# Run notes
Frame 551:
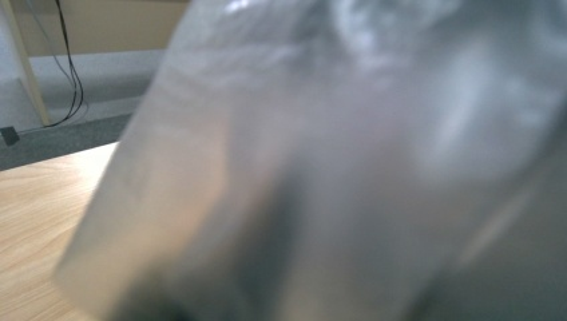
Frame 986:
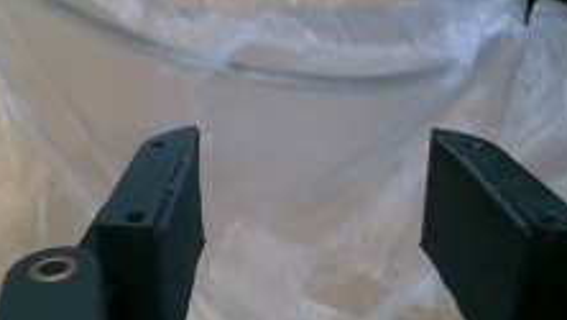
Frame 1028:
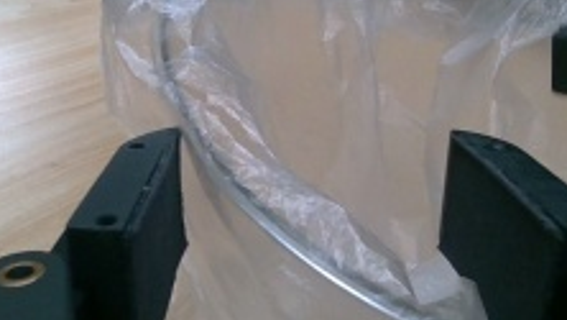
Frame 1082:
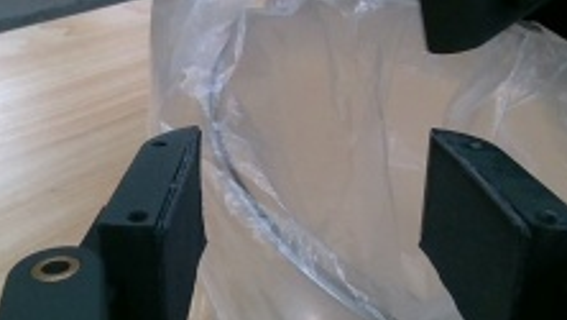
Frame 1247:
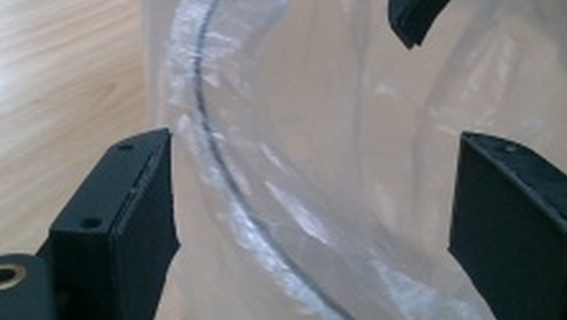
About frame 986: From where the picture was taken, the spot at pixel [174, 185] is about 8.4 centimetres away.
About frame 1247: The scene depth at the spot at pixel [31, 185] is 27.9 centimetres.
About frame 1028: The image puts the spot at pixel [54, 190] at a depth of 28.0 centimetres.
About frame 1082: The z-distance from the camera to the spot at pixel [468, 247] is 8.7 centimetres.
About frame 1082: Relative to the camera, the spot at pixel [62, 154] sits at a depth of 33.9 centimetres.
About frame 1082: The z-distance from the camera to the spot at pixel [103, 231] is 7.2 centimetres.
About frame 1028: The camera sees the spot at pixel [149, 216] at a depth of 7.7 centimetres.
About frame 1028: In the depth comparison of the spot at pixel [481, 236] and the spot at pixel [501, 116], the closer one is the spot at pixel [481, 236].
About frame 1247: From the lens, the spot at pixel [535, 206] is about 8.0 centimetres away.
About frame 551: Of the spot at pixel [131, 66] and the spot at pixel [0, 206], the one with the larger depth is the spot at pixel [131, 66].
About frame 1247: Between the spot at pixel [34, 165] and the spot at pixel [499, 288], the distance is 25.7 centimetres.
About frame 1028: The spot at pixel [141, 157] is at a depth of 9.0 centimetres.
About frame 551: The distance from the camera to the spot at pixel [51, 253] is 27.4 centimetres.
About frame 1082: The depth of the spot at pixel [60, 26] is 44.5 centimetres.
